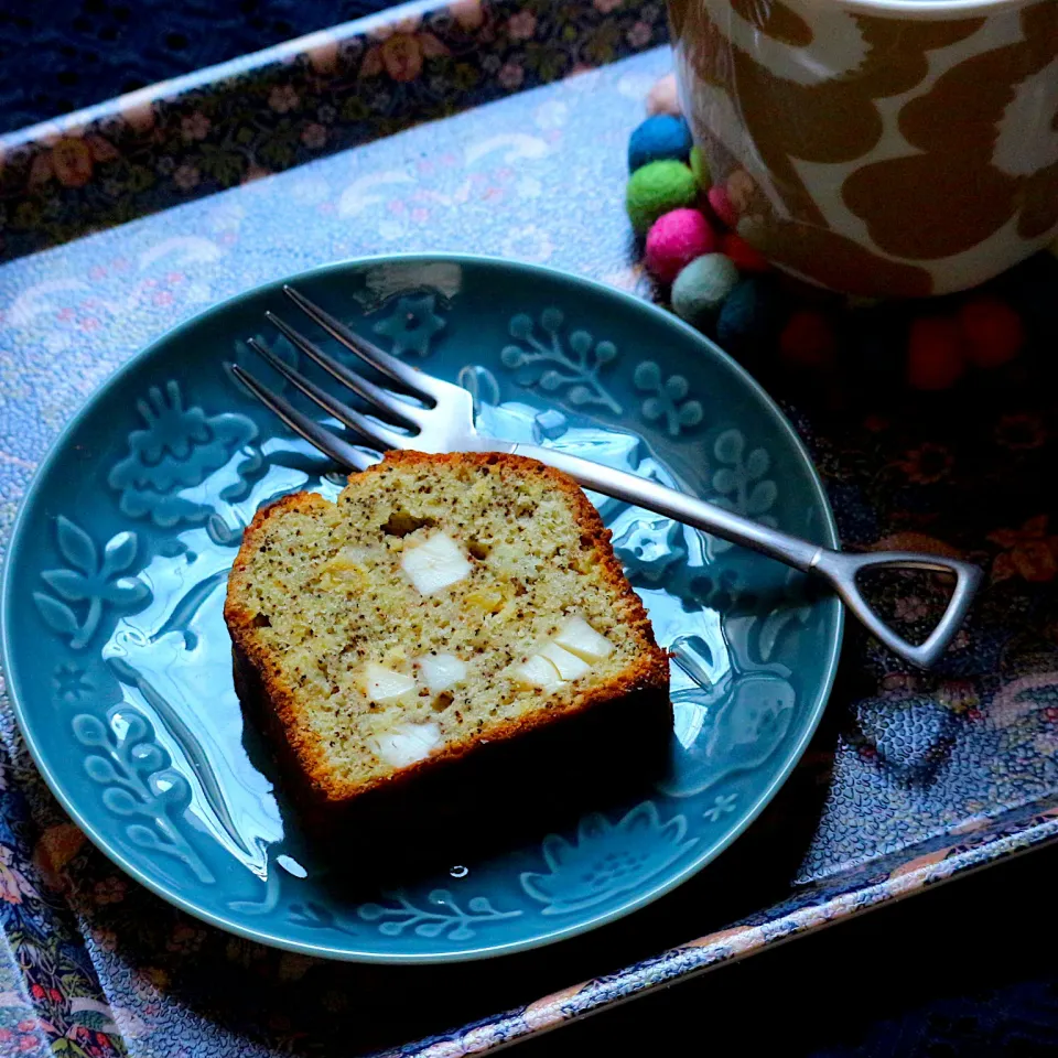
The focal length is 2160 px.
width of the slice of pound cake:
7.6 cm
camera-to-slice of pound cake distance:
40.9 cm
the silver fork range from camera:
44.5 cm
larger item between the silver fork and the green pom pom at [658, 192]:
the silver fork
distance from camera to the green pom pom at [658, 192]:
47.3 cm
